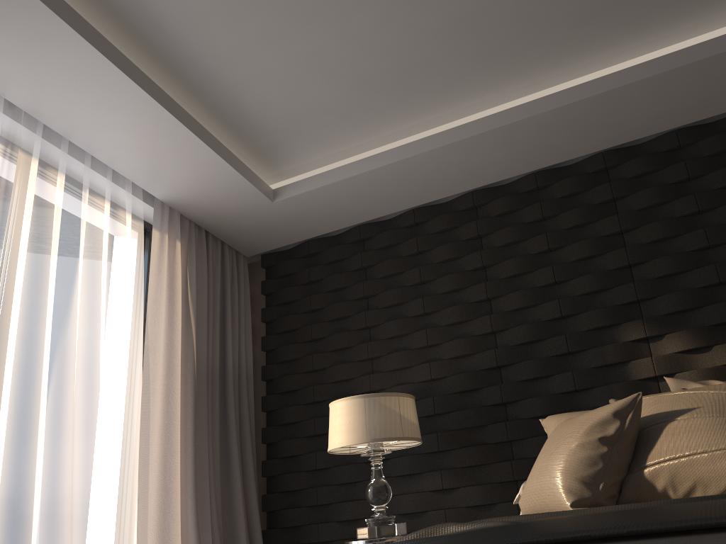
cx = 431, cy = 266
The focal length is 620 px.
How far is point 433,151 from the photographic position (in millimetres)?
3389

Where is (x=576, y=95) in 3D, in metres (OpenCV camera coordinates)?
(0.72, -0.85, 3.10)

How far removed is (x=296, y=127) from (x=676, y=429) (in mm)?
2386

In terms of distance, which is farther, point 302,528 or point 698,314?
point 302,528

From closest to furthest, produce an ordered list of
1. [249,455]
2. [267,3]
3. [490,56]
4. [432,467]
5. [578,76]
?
[267,3]
[490,56]
[578,76]
[432,467]
[249,455]

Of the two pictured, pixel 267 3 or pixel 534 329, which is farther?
pixel 534 329

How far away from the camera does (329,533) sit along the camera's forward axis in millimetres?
3548

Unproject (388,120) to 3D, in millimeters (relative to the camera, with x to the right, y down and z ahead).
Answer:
(-231, -791, 3381)

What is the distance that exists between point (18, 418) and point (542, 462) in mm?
2056

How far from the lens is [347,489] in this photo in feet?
11.8

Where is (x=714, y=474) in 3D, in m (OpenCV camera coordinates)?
(0.87, 0.64, 1.92)

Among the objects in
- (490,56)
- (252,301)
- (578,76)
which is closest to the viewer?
(490,56)

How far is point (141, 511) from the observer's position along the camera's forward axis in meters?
2.99

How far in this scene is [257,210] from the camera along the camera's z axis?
3.79 metres

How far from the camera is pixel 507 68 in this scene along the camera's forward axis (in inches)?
121

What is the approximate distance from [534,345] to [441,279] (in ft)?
2.29

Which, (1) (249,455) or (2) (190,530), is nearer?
(2) (190,530)

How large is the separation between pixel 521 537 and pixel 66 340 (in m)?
2.32

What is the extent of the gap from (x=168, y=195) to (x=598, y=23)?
2.46 meters

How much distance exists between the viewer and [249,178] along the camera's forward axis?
3.50m

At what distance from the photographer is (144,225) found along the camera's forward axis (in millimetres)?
3755

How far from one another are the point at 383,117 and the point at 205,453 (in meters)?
2.08

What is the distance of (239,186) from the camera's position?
3.52 meters
